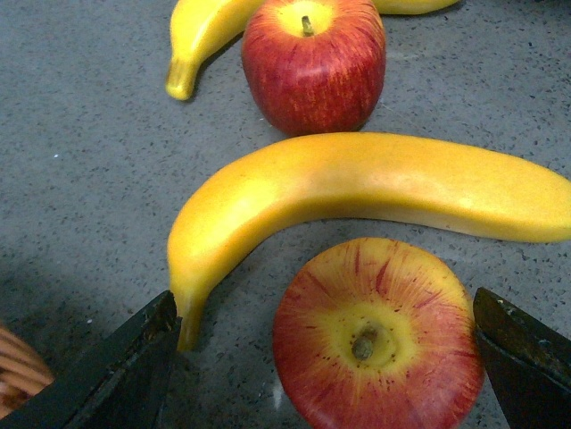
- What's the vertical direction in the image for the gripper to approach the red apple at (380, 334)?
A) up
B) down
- B
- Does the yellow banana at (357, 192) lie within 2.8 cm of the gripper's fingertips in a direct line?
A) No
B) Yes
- A
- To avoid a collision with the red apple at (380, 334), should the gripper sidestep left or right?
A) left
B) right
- A
